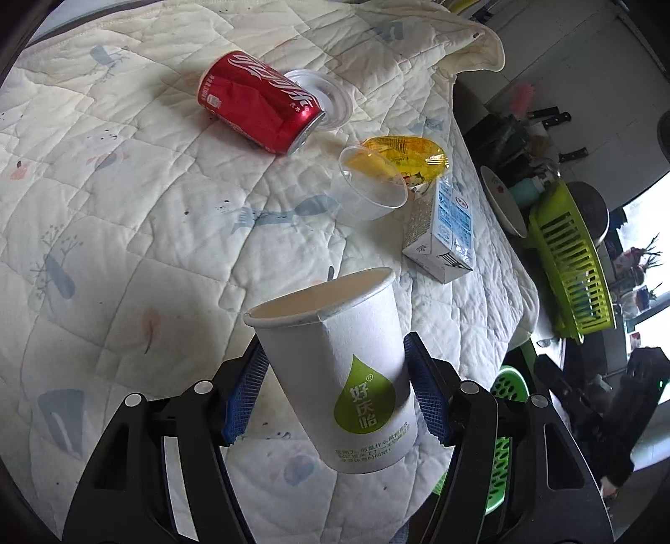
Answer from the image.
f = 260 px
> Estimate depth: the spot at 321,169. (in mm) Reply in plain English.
Roughly 241 mm.
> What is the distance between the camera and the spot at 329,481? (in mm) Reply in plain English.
The spot at 329,481 sits about 133 mm away.
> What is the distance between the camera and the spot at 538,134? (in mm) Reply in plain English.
543 mm, roughly.
